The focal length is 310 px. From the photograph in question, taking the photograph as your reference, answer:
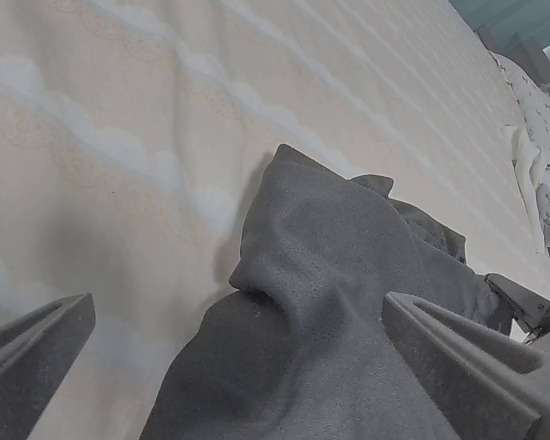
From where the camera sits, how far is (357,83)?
0.914 feet

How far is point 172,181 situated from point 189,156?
17 mm

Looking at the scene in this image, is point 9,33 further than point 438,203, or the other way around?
point 438,203

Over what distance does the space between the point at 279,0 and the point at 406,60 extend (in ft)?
0.794

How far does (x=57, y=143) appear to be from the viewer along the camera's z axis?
0.361 ft

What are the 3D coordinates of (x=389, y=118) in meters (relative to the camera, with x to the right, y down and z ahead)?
(0.119, -0.098, 0.301)

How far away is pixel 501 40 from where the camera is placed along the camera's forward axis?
4.681 feet

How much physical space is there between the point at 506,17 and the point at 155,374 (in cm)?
210.4

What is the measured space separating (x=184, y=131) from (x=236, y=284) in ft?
0.261

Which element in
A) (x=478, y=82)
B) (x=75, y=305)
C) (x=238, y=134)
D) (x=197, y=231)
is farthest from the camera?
(x=478, y=82)

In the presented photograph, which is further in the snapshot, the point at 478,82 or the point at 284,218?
the point at 478,82

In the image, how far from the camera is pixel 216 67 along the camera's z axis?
17.3cm

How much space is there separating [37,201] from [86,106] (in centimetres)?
4.9

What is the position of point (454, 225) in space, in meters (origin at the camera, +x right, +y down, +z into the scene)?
(0.205, 0.013, 0.342)

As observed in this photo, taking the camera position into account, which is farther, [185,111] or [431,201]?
[431,201]

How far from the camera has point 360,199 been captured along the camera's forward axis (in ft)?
0.597

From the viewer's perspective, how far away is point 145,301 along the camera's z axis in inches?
4.90

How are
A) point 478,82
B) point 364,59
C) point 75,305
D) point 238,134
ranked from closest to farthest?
point 75,305
point 238,134
point 364,59
point 478,82

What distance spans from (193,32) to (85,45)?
0.071 m

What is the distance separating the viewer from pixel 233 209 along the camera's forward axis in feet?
0.530

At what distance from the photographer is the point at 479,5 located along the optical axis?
127.1 centimetres

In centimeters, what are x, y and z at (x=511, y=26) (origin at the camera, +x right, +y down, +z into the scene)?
(138.3, -98.8, 132.9)

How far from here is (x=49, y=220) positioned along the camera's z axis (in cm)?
10.5
